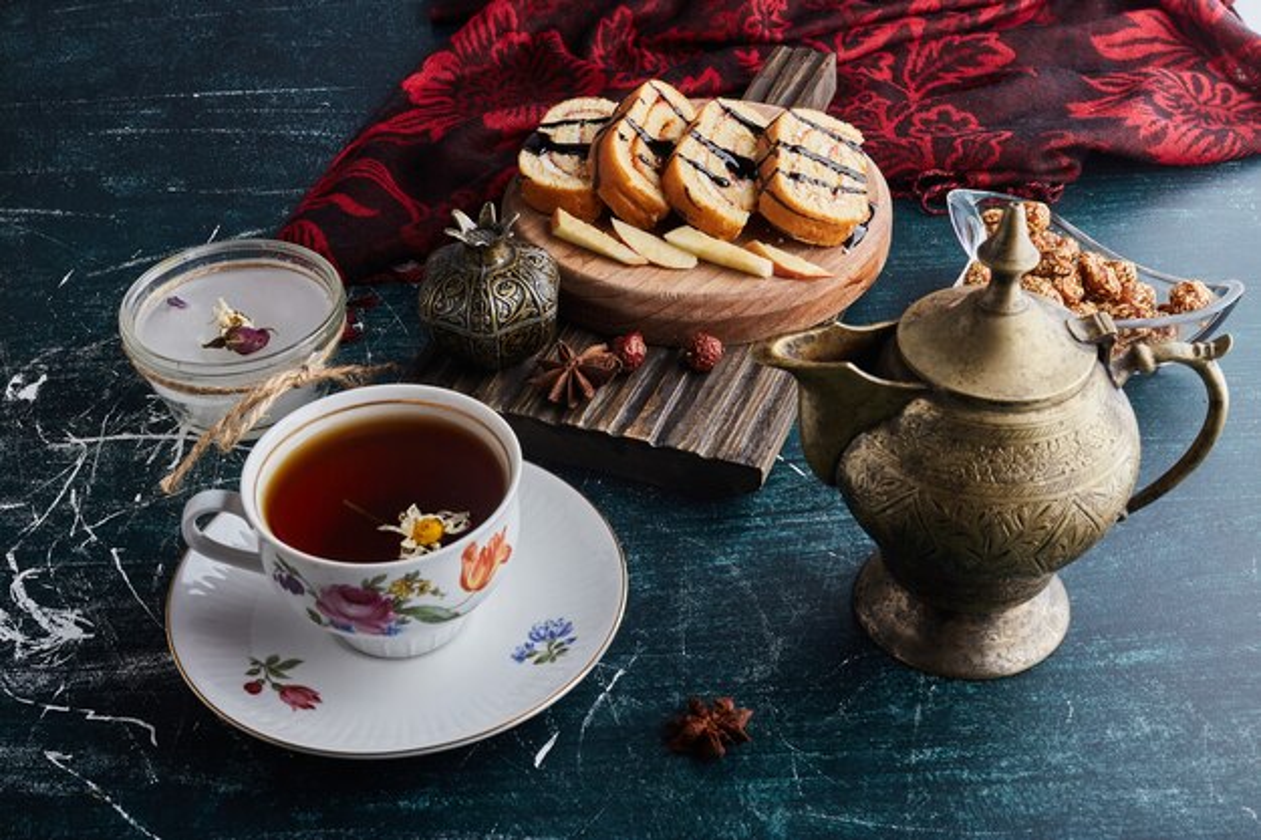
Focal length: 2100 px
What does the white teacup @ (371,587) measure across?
Around 8.6 cm across.
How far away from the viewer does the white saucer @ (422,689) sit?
That's 68.8 cm.
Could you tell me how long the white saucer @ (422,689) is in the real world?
Roughly 14.6 cm.
